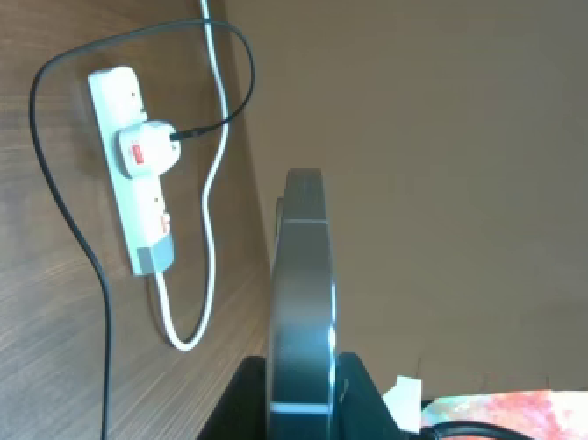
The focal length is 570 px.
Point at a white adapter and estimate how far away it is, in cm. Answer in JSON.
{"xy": [141, 149], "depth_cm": 51.1}
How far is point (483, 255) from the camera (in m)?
0.900
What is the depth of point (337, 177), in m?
0.927
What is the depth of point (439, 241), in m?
0.910
